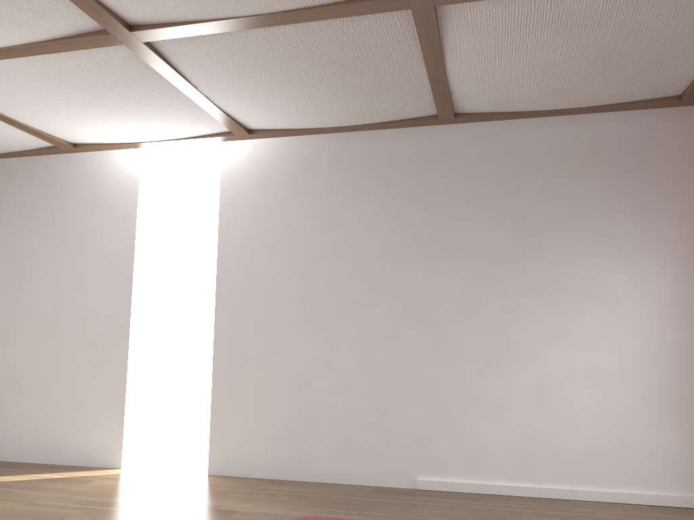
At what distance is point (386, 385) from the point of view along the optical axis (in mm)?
4075

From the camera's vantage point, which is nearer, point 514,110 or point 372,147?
point 514,110

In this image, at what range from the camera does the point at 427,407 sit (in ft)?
13.1

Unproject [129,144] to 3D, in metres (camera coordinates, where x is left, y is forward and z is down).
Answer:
(1.59, 4.38, -0.84)

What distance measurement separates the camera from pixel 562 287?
153 inches

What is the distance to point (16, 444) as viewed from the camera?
4701 millimetres

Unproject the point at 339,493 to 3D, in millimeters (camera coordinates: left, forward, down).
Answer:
(45, 3797, 1475)

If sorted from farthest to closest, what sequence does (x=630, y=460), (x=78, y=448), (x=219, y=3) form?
(x=78, y=448), (x=630, y=460), (x=219, y=3)

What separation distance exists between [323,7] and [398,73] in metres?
0.70

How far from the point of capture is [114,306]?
4.66m

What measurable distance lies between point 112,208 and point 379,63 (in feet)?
8.97

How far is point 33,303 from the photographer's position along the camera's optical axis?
15.9ft

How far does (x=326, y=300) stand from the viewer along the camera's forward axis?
4.26 meters

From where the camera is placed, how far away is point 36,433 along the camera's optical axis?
4672mm

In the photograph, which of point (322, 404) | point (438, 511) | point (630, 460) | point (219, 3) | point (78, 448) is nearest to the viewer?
point (219, 3)

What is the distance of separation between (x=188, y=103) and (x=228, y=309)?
1542mm

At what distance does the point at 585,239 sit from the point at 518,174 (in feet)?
2.01

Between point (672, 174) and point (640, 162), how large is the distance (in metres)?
0.21

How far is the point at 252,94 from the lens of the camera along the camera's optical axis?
3.42 metres

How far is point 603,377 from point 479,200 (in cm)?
138

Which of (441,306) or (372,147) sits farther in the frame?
(372,147)

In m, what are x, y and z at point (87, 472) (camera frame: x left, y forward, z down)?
(1.87, 4.34, 1.53)

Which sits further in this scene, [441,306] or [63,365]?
[63,365]
